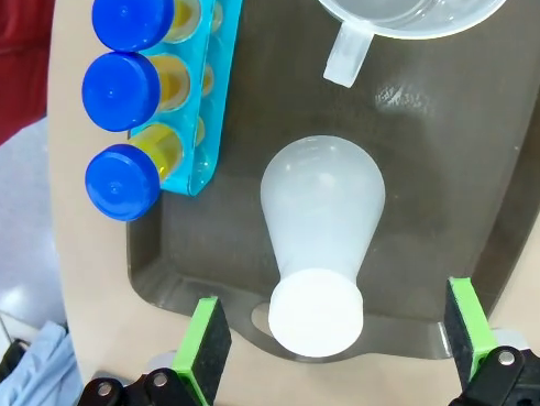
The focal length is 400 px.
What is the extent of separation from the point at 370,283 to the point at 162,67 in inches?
8.72

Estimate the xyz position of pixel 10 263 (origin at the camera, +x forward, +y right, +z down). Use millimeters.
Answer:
(1633, -1253, 299)

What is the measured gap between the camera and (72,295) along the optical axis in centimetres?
36.7

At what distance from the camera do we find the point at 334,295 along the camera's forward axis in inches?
5.88

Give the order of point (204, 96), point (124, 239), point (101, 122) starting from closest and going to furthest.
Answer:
1. point (101, 122)
2. point (204, 96)
3. point (124, 239)

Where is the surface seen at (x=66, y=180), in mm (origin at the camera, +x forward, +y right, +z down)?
(312, -174, -17)

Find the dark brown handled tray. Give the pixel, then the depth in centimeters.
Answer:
[461,171], 25.8 centimeters

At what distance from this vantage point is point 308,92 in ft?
0.83

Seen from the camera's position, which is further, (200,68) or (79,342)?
(79,342)

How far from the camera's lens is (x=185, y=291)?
1.058 feet

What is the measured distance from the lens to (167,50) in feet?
0.64

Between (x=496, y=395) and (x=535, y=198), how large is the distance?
0.690 ft

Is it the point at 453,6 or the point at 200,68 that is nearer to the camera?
the point at 453,6

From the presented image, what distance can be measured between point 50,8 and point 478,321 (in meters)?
0.48

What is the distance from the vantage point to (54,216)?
32.9 centimetres

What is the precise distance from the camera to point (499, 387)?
7.8 centimetres

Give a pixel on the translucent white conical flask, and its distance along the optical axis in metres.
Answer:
[320,220], 0.186 metres

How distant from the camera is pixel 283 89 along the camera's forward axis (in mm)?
253

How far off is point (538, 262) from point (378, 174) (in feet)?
0.57
